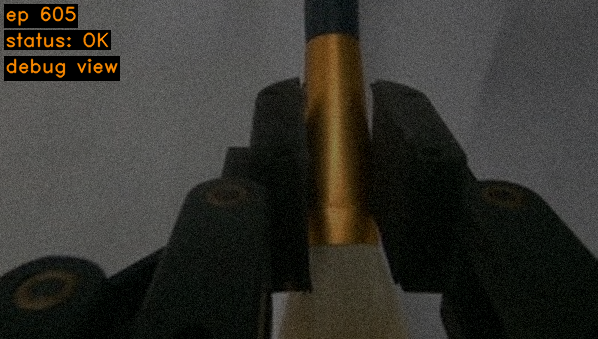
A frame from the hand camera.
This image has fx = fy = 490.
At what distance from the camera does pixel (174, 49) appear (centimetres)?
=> 17.0cm.
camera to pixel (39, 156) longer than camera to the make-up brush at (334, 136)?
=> Yes.
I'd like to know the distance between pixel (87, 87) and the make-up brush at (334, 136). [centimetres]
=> 10.8cm.
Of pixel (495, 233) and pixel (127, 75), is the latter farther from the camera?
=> Yes.
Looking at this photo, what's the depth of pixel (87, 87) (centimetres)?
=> 16.9cm.
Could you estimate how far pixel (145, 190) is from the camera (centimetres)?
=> 16.8cm.
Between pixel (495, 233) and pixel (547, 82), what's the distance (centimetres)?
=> 12.3cm.
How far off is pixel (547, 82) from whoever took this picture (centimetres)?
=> 17.0cm.
